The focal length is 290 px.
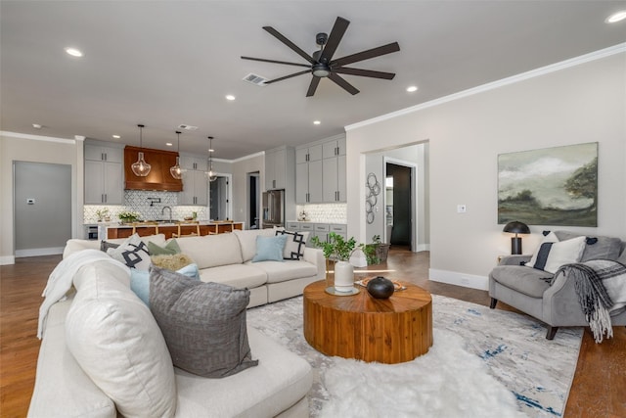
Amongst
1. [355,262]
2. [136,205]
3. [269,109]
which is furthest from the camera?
[136,205]

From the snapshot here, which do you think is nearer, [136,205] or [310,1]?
[310,1]

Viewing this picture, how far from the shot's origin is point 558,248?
2.99 m

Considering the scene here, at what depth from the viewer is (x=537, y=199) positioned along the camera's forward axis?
12.0 ft

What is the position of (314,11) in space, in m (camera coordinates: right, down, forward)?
(0.01, -1.66, 2.48)

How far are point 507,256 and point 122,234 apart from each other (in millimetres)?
6010

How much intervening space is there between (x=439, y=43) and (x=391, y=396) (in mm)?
3165

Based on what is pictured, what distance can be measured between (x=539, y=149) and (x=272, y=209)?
5.80 m

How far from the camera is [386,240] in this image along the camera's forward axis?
7551mm

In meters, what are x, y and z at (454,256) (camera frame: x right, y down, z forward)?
(2.13, 0.72, 4.45)

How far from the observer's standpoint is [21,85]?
3.94 metres

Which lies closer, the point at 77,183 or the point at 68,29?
the point at 68,29

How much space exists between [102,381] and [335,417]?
1.20m

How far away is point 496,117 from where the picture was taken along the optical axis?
13.1 feet

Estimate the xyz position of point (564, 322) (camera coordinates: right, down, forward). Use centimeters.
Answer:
(216, 97, 252)

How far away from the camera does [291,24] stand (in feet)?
8.75

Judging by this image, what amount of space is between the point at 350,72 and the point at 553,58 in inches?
96.4

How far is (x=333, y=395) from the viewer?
1.79 m

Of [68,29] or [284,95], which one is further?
[284,95]

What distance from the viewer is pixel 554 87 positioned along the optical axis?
11.6 ft

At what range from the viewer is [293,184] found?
765cm

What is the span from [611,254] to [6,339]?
224 inches

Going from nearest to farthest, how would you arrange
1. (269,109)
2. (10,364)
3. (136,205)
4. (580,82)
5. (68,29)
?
(10,364), (68,29), (580,82), (269,109), (136,205)
